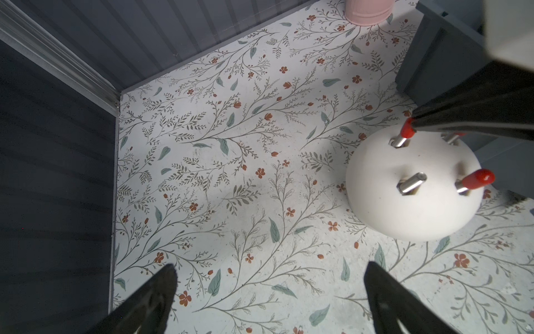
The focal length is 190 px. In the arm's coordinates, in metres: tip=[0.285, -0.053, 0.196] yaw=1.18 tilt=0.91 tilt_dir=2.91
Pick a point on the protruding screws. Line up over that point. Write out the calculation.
Protruding screws: pixel (400, 141)
Where the gripper would land: (294, 262)
Gap right in the image ≈ 0.111 m
Gap up in the image ≈ 0.096 m
Image right, in the arm's axes = (cos(yaw), sin(yaw)) = (cos(1.18), sin(1.18)) = (0.381, 0.925)
Image up, in the arm's axes = (-sin(yaw), cos(yaw)) = (-0.925, 0.381)
Move = gap right × image right + gap up × image up = 0.111 × (0.381, 0.925) + 0.096 × (-0.925, 0.381) = (-0.047, 0.139) m
Target = tip + move = (0.285, -0.053) + (-0.047, 0.139) = (0.238, 0.086) m
Distance to move = √((-0.047)² + 0.139²) = 0.147 m
Already lined up (within 0.02 m)? 0.147 ≥ 0.02, so no
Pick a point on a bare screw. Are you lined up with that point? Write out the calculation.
Bare screw: pixel (412, 184)
Where the gripper would land: (294, 262)
Gap right in the image ≈ 0.109 m
Gap up in the image ≈ 0.058 m
Image right, in the arm's axes = (cos(yaw), sin(yaw)) = (cos(1.18), sin(1.18)) = (0.381, 0.925)
Image up, in the arm's axes = (-sin(yaw), cos(yaw)) = (-0.925, 0.381)
Move = gap right × image right + gap up × image up = 0.109 × (0.381, 0.925) + 0.058 × (-0.925, 0.381) = (-0.012, 0.123) m
Target = tip + move = (0.285, -0.053) + (-0.012, 0.123) = (0.273, 0.070) m
Distance to move = √((-0.012)² + 0.123²) = 0.124 m
Lined up (within 0.02 m)? 0.124 ≥ 0.02, so no
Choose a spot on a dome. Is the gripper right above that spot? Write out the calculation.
Dome: pixel (413, 213)
Where the gripper would land: (294, 262)
Gap right in the image ≈ 0.114 m
Gap up in the image ≈ 0.038 m
Image right, in the arm's axes = (cos(yaw), sin(yaw)) = (cos(1.18), sin(1.18)) = (0.381, 0.925)
Image up, in the arm's axes = (-sin(yaw), cos(yaw)) = (-0.925, 0.381)
Move = gap right × image right + gap up × image up = 0.114 × (0.381, 0.925) + 0.038 × (-0.925, 0.381) = (0.008, 0.120) m
Target = tip + move = (0.285, -0.053) + (0.008, 0.120) = (0.293, 0.067) m
Distance to move = √(0.008² + 0.120²) = 0.120 m
Lined up (within 0.02 m)? 0.120 ≥ 0.02, so no
